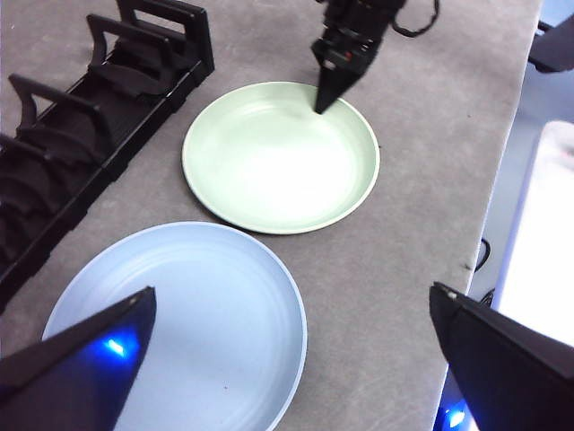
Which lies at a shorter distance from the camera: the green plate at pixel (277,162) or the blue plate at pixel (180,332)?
blue plate

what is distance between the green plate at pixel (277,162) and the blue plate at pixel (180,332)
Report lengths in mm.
199

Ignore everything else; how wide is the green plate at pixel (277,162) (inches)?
8.0

